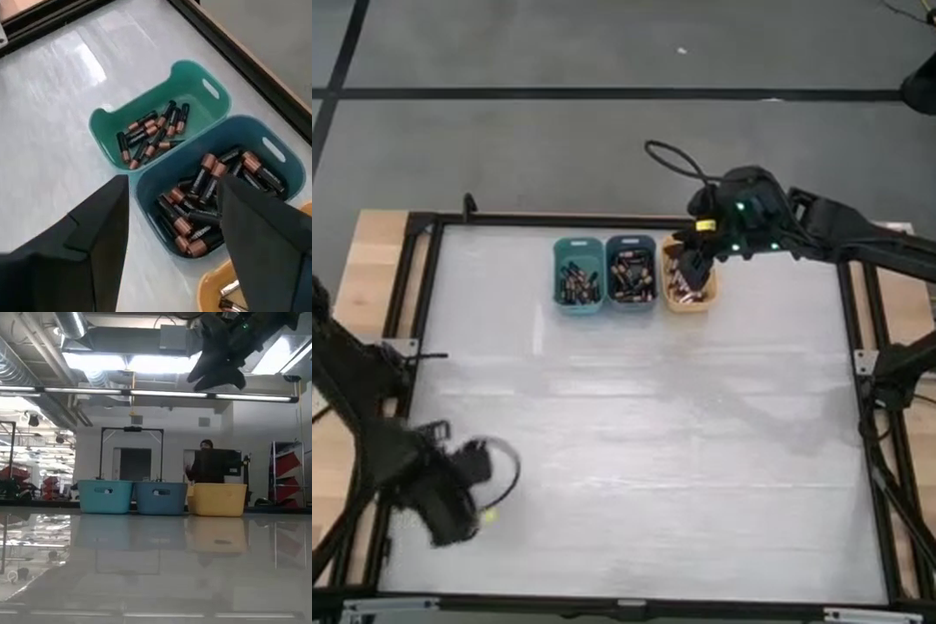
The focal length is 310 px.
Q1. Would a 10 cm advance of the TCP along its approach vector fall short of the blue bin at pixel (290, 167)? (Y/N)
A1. Y.

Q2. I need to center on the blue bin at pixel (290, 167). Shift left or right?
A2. Right.

